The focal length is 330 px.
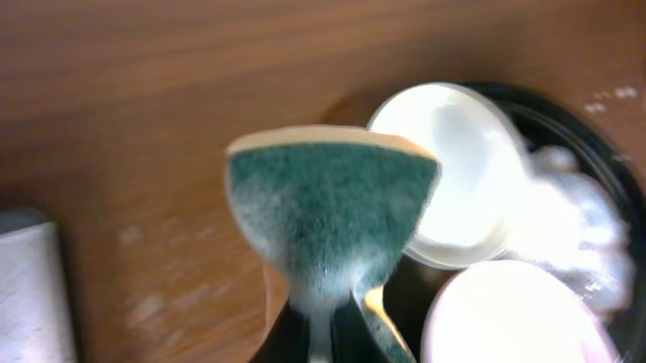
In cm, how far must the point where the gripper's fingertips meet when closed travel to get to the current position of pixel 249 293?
22.1

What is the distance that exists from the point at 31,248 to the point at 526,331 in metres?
0.452

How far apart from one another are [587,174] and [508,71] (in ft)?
0.514

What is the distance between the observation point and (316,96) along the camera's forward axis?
14.17 inches

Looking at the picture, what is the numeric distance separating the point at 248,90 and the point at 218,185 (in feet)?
0.355

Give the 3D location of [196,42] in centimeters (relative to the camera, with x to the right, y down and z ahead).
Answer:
(-13.9, -15.3, 35.5)

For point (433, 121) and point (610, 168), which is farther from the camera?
point (610, 168)

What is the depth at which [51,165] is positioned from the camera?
0.980ft

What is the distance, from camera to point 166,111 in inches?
12.97

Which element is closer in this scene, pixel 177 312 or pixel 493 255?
pixel 177 312

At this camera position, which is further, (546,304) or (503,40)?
(503,40)

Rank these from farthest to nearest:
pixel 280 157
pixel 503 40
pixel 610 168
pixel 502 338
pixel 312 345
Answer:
1. pixel 503 40
2. pixel 610 168
3. pixel 502 338
4. pixel 280 157
5. pixel 312 345

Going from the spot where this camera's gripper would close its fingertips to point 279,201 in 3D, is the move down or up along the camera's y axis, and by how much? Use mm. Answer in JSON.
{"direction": "up", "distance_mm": 29}

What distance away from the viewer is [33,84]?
0.316 m

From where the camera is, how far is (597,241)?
0.361 m

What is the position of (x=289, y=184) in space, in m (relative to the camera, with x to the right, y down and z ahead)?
(-0.009, 0.000, 0.089)

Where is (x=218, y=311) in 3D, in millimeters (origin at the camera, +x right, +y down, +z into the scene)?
(-93, 113, 288)

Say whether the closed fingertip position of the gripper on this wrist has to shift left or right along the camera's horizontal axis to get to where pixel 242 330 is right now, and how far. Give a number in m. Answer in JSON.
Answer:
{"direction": "left", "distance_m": 0.070}

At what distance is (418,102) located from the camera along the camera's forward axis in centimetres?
33.6

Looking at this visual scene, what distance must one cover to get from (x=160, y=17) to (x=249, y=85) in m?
0.126

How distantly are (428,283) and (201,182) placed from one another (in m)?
0.242

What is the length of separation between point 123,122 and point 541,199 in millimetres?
449

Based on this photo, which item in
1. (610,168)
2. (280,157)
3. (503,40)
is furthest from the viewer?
(503,40)

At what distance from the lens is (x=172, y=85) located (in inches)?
13.29

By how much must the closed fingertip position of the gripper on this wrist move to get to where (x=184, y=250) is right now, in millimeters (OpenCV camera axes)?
(-126, 28, 201)

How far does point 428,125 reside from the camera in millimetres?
349

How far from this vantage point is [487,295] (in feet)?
1.032
